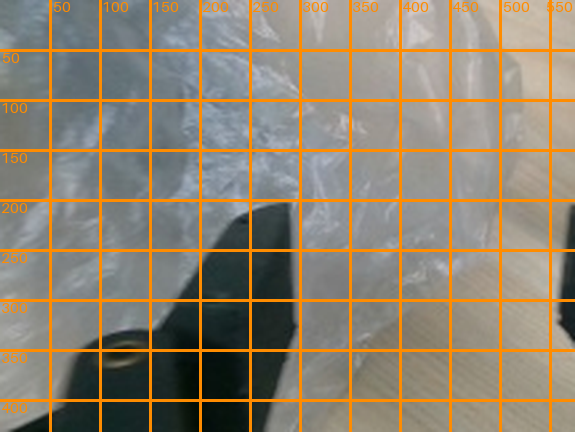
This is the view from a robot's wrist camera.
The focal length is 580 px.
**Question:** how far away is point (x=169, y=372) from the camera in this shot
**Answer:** 66 mm

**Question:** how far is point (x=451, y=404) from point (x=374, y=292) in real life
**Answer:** 41 mm

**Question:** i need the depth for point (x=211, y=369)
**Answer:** 71 mm

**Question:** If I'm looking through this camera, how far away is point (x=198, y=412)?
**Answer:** 72 mm

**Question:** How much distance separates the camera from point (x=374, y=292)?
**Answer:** 180 mm

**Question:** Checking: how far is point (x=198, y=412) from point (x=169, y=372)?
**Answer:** 10 mm

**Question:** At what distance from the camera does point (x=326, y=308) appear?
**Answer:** 181 mm

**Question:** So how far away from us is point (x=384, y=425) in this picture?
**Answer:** 168 mm

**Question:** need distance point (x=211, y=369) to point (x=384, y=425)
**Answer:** 113 mm

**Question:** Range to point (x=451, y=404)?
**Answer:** 166 mm

